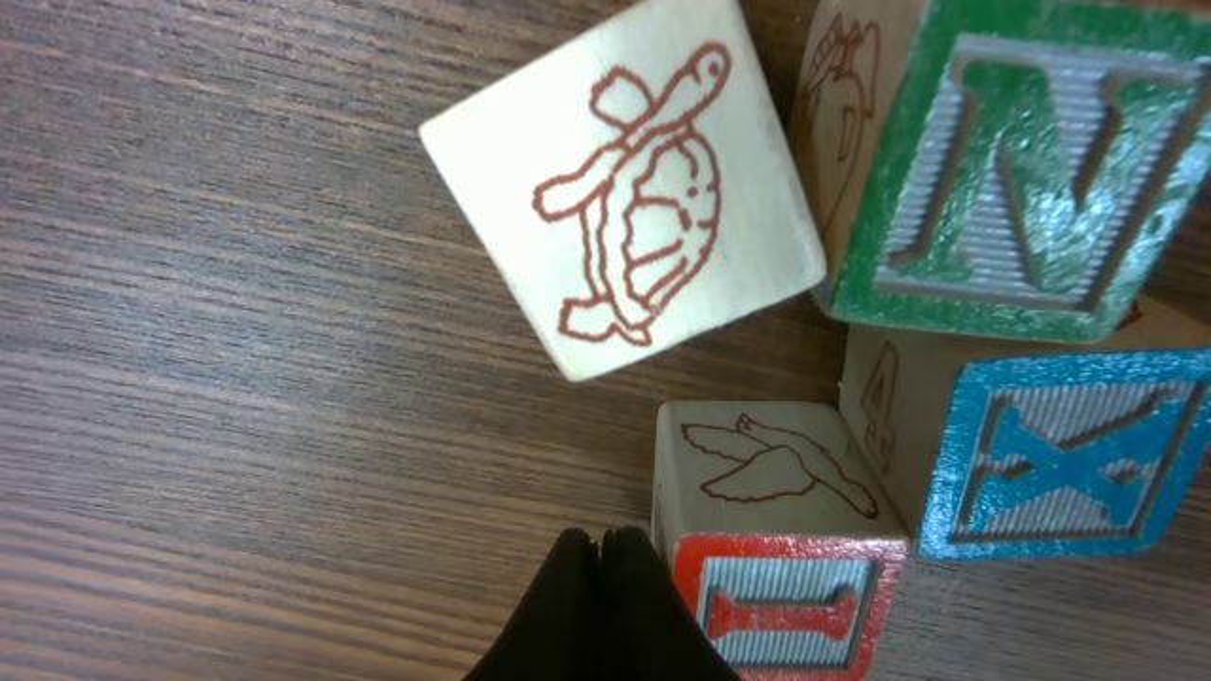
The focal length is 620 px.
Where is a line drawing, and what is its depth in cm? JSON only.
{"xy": [640, 195], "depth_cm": 5.7}
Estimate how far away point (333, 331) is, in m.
0.098
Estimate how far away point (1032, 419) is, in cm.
6.7
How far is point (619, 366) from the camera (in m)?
0.065
